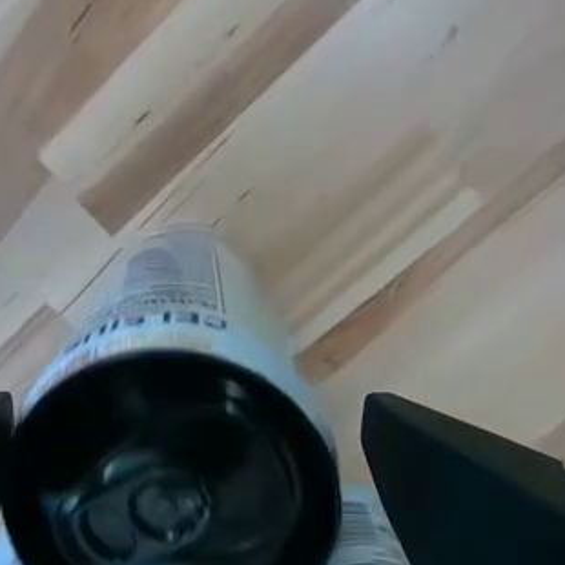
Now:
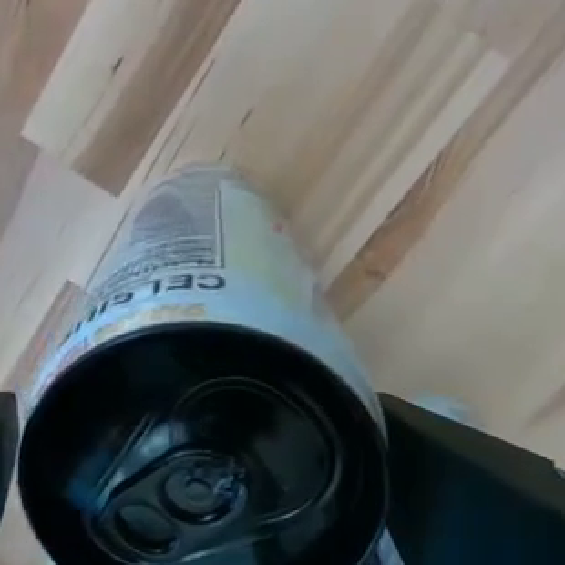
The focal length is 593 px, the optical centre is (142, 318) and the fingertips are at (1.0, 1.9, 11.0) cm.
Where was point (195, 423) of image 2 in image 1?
[175, 444]
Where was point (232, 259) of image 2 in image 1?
[231, 308]
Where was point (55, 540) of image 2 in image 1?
[25, 534]
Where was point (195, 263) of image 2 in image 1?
[200, 304]
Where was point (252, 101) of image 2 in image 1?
[252, 183]
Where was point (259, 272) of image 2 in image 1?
[253, 324]
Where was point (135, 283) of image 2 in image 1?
[145, 310]
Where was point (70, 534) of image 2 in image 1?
[35, 533]
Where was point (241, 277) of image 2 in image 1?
[239, 324]
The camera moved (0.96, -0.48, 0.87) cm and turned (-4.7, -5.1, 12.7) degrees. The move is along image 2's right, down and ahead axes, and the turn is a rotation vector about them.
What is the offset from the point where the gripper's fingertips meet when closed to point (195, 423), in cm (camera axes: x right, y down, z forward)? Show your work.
In image 1: (175, 444)
Lens distortion: small
Without the rotation = (175, 444) rotated by (4.7, 5.1, -12.7) degrees = (249, 379)
Parallax in x = 249 - 195 = 54 px
Pixels from centre = 249 - 142 = 107 px
Depth = (focal length * move right - pixels from centre * move ahead) / parallax = (593 * 0.96 - 107 * 0.87) / 54 = (569.28 - 93.09) / 54 = 476.19 / 54 = 8.8 cm
Right of the camera = (x - centre x) * depth / focal length = (195 - 142) * 8.8 / 593 = 0.8 cm
Down from the camera = (y - centre y) * depth / focal length = (423 - 318) * 8.8 / 593 = 1.6 cm
Offset = (right, down, depth) - fingertips = (0.8, 1.6, 8.8) - (1.0, 1.9, 11.0) = (-0.2, -0.3, -2.2) cm
Would the fingertips close on that exact spot? maybe
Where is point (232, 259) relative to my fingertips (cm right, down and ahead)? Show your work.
In image 1: (231, 308)
Lens distortion: small
Without the rotation = (231, 308) rotated by (4.7, 5.1, -12.7) degrees = (276, 233)
Parallax in x = 276 - 232 = 44 px
Pixels from centre = 276 - 142 = 134 px
Depth = (focal length * move right - pixels from centre * move ahead) / parallax = (593 * 0.96 - 134 * 0.87) / 44 = (569.28 - 116.58) / 44 = 452.7 / 44 = 10.3 cm
Right of the camera = (x - centre x) * depth / focal length = (232 - 142) * 10.3 / 593 = 1.6 cm
Down from the camera = (y - centre y) * depth / focal length = (259 - 318) * 10.3 / 593 = -1.0 cm
Offset = (right, down, depth) - fingertips = (1.6, -1.0, 10.3) - (1.0, 1.9, 11.0) = (0.6, -2.9, -0.7) cm
Would the fingertips close on that exact spot? no
